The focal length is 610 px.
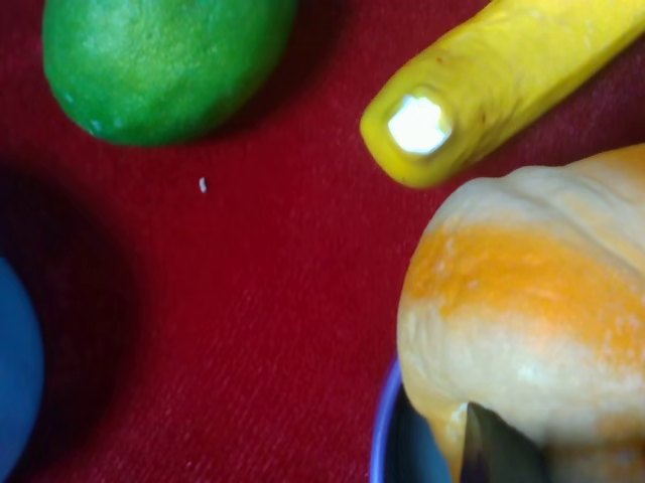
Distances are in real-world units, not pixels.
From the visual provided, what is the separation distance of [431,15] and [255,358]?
0.405 ft

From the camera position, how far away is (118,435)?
0.619ft

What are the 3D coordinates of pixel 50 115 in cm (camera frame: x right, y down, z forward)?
(-8.8, -4.2, 19.4)

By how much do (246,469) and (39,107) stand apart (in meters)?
0.130

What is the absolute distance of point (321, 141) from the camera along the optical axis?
19.6cm

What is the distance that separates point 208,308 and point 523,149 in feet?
0.369

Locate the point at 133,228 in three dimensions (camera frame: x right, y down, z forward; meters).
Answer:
(-0.062, -0.006, 0.193)

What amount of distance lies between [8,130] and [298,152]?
0.298 feet

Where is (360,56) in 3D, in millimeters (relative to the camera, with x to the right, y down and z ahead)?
(10, -61, 198)

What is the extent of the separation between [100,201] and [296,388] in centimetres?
8.5

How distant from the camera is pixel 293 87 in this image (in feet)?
0.645

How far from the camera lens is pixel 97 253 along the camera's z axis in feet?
0.631

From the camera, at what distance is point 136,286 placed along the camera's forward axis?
19.2 cm

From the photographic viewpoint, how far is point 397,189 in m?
0.195

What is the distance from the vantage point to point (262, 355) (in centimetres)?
19.0

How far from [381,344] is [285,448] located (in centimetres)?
4.3

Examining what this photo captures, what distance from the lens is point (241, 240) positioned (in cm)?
19.3

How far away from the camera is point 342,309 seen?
19.2 centimetres
